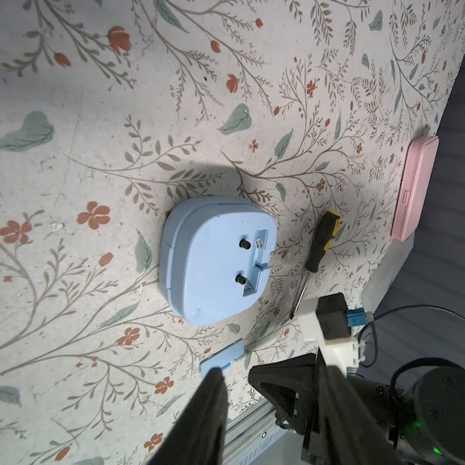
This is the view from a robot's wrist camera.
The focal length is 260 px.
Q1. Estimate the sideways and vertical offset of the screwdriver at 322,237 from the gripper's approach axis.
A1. Right by 67 millimetres and down by 68 millimetres.

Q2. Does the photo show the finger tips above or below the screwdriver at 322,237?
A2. Below.

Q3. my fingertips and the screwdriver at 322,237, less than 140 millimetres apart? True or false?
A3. False.

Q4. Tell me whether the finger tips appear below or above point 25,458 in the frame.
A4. Above.

